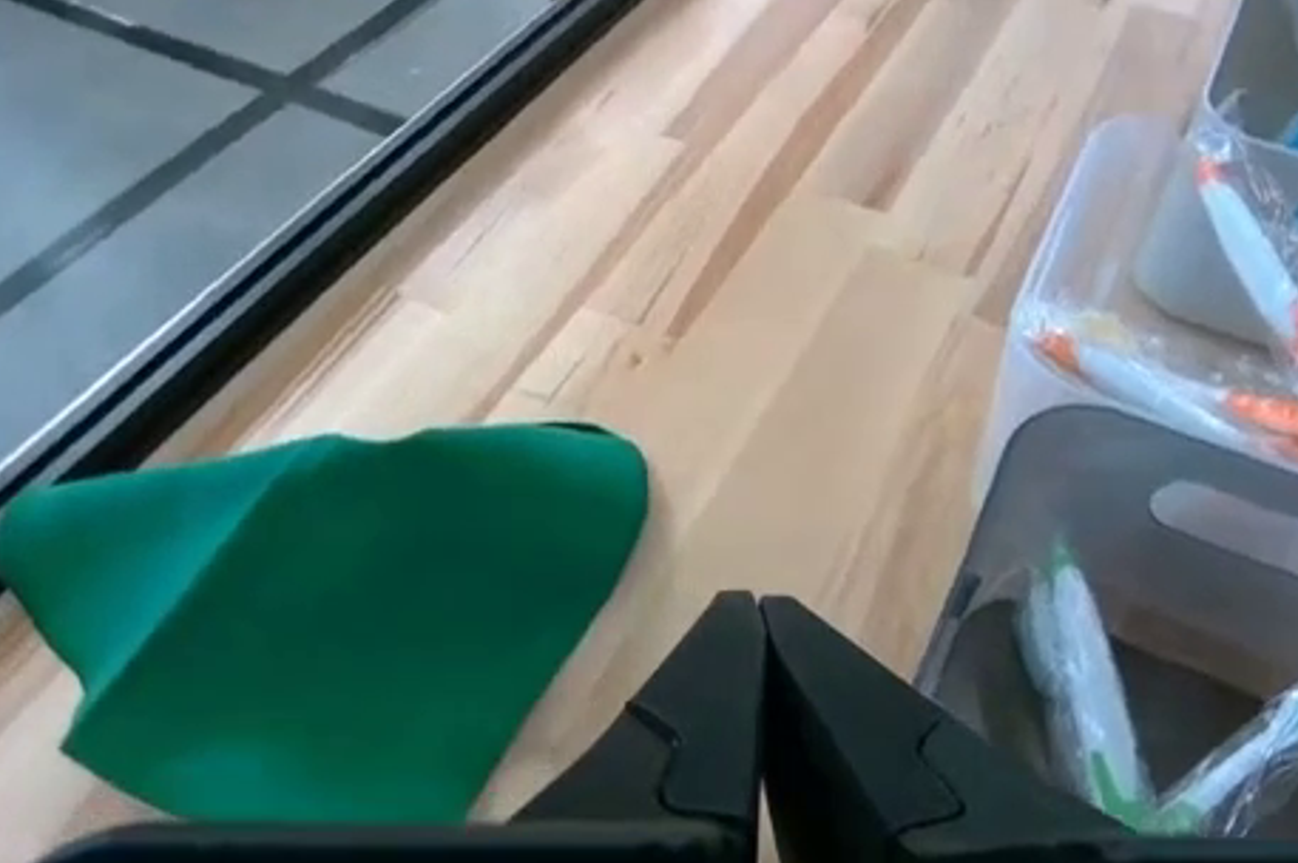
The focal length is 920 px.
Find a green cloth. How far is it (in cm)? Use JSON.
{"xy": [313, 600], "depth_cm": 24.7}
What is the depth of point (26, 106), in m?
2.000
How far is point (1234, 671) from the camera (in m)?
0.272
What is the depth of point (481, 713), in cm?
26.1
